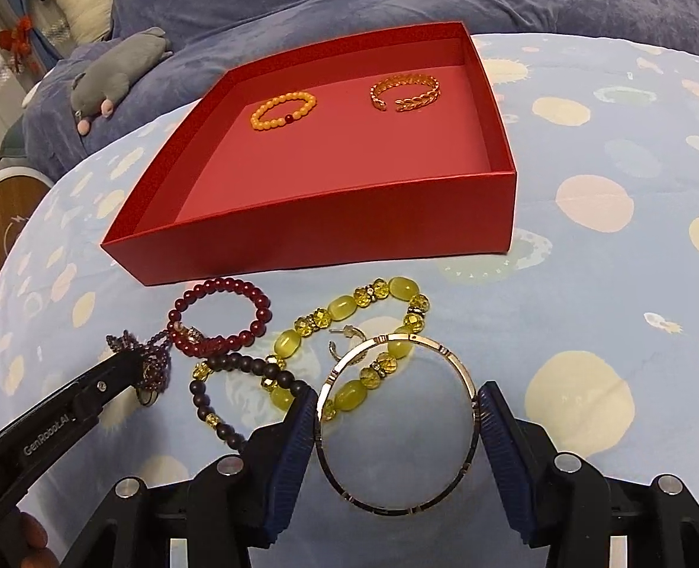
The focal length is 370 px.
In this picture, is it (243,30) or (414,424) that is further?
(243,30)

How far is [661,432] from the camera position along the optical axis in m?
0.097

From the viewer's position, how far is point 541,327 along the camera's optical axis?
141mm

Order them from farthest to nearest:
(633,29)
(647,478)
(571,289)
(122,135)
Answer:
(122,135) > (633,29) > (571,289) > (647,478)

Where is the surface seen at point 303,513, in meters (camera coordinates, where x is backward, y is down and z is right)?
(-0.126, 0.091, -0.021)

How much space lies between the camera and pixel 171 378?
0.185 meters

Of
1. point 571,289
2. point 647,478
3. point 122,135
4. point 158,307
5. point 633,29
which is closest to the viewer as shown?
point 647,478

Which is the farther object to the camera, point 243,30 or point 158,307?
point 243,30

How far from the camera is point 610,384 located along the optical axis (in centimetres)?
11.7

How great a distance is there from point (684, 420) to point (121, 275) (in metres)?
0.364

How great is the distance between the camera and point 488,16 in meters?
0.617

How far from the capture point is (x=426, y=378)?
0.476 ft

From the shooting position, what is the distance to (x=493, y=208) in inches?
5.61

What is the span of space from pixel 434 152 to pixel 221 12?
1324 millimetres

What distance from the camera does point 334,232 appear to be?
0.169 metres

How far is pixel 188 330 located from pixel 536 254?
0.191 m

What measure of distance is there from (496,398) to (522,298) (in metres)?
0.069

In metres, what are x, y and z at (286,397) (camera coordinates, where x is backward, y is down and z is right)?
(-0.155, 0.049, -0.029)

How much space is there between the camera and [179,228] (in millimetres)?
177

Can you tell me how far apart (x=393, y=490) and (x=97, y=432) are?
0.617 ft

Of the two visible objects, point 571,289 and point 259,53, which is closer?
point 571,289

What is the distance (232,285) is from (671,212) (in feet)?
0.855

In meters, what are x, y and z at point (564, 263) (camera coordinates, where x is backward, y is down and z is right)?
(-0.154, -0.011, 0.102)
